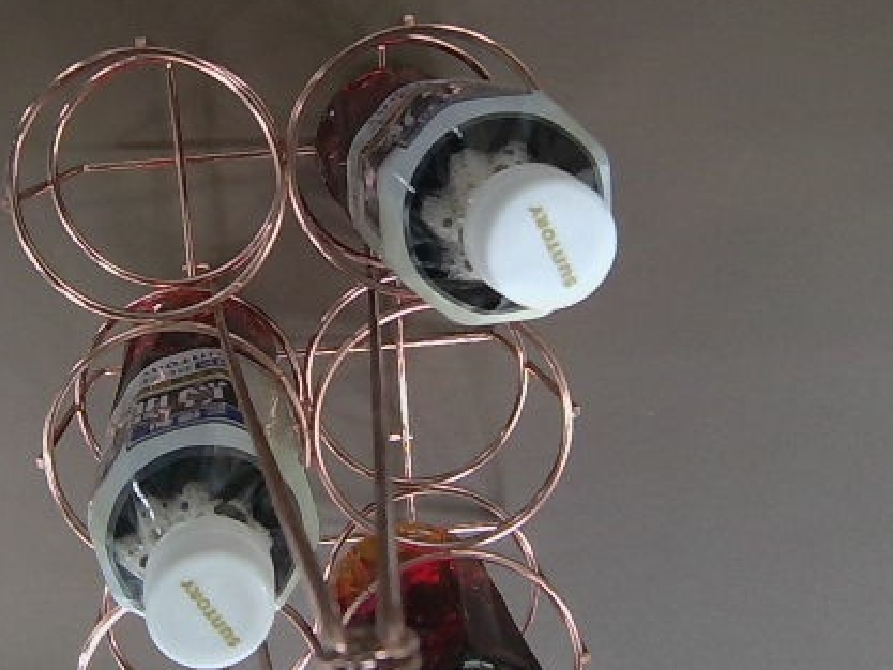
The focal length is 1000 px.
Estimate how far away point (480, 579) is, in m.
0.385
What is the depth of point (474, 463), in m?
0.450
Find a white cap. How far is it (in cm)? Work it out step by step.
Pixel: (210, 570)
Edges: (144, 591), (273, 591)
Size in pixels = 273 - 144 = 129 px
Actual size ≈ 3.0 cm
Depth = focal length * actual size / size in pixels = 1000 * 3.0 / 129 = 23.3 cm
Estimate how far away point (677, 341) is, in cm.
43.5
